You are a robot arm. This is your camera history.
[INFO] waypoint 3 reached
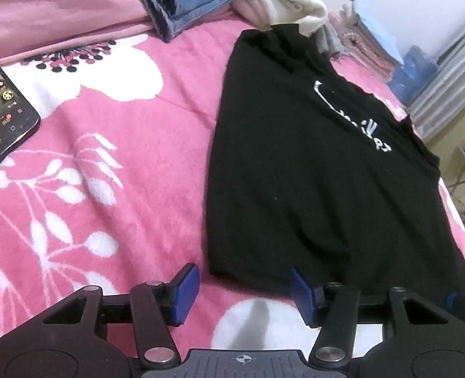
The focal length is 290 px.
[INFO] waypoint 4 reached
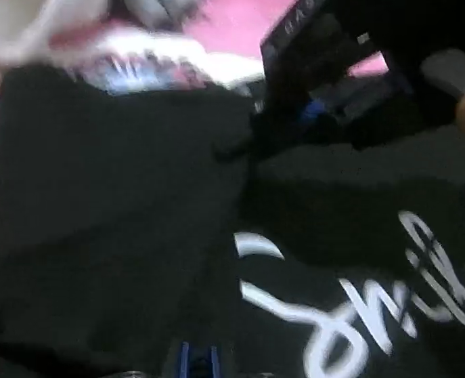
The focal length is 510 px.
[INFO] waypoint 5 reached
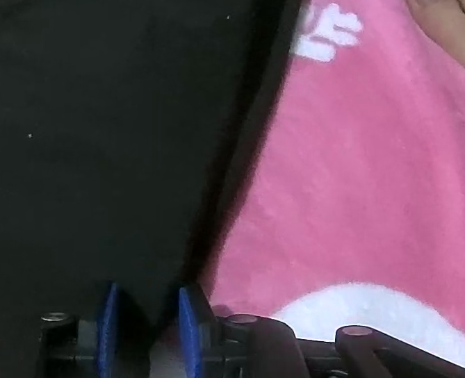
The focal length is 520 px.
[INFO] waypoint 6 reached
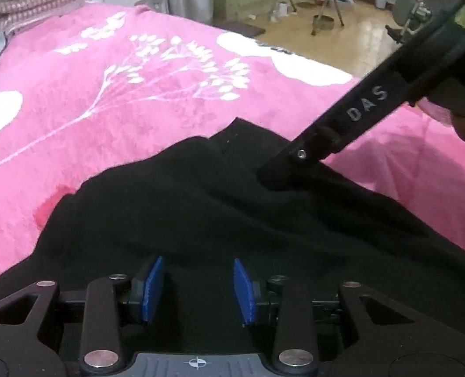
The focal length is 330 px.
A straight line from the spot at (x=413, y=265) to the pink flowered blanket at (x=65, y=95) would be 360 mm long.
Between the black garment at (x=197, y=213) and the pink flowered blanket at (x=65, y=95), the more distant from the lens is the pink flowered blanket.
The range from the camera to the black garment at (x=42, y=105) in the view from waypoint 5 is 219 mm.
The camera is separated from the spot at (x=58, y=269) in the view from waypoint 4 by 186 mm.
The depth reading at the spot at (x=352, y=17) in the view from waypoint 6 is 2086 mm.
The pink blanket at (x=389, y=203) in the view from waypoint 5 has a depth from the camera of 185 mm.
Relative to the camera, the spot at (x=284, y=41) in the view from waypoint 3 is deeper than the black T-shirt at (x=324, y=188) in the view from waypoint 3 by 144 mm.
